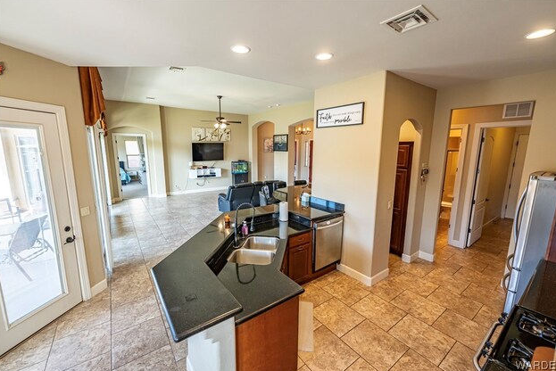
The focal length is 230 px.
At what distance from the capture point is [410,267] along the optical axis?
11.9 feet

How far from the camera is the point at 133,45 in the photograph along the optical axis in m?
2.06

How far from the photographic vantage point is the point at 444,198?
7181mm

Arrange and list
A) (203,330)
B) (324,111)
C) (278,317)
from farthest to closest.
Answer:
(324,111), (278,317), (203,330)

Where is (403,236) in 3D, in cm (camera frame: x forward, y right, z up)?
(388, 214, -87)

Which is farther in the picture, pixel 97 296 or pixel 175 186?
pixel 175 186

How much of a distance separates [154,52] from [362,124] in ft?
8.04

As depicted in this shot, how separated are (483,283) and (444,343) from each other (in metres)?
1.62

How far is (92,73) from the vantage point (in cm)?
280

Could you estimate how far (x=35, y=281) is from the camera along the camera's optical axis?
7.86ft

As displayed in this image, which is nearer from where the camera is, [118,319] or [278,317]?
[278,317]

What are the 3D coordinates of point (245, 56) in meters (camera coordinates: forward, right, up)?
(2.29, -0.32, 1.29)

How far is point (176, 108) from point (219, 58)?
6.68 meters

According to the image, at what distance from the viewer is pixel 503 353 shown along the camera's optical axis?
3.86ft

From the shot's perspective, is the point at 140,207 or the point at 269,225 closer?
the point at 269,225

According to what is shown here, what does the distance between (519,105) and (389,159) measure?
2.34 m

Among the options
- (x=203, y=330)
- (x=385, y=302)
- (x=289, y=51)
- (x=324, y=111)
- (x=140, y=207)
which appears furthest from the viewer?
(x=140, y=207)

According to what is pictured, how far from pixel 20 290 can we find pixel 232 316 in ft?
8.07

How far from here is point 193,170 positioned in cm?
871

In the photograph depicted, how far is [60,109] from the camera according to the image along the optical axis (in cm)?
246

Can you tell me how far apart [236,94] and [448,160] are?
6.62 metres

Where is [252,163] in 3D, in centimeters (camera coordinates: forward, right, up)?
(987, -111, 94)

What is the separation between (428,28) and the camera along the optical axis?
1.71m
